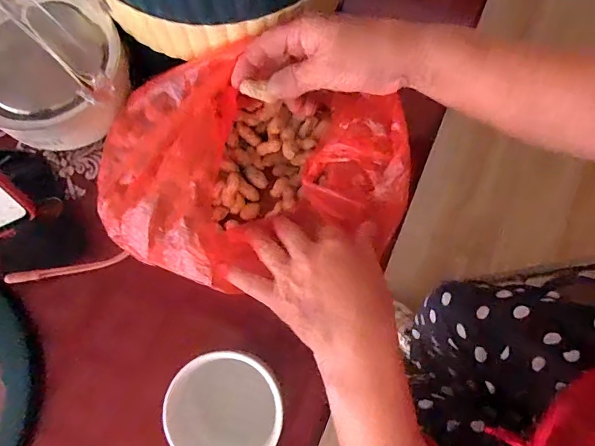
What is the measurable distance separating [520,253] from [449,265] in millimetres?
200

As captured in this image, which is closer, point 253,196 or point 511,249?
point 253,196

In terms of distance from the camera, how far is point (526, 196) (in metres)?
1.264

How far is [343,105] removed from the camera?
0.387 meters

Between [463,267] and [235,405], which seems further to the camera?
[463,267]

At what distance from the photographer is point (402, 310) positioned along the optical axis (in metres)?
1.112

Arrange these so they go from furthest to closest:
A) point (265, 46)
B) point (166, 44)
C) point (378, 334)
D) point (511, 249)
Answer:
point (511, 249) > point (166, 44) > point (265, 46) > point (378, 334)

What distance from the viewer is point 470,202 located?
131.8 centimetres

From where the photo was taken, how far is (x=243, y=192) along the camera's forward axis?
1.336 ft

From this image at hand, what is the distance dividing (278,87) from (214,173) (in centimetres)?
9.3

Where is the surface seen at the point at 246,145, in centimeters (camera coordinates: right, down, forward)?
(-4.7, -7.1, 41.3)

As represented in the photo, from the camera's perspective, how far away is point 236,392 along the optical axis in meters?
0.373

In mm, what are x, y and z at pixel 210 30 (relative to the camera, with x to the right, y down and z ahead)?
(-67, -149, 348)

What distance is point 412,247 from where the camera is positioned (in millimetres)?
1375

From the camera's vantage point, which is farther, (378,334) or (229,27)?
(229,27)

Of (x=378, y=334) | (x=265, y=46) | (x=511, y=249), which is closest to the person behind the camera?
(x=378, y=334)

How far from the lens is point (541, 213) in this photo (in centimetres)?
125.7

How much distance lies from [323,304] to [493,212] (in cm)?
114.6

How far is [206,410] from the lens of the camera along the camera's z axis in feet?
1.184

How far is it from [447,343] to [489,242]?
0.708 meters

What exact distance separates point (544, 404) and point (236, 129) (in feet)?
1.656

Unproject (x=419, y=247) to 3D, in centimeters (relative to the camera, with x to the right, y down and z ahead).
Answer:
(37.3, 7.6, 137.4)

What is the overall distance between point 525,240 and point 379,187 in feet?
3.616
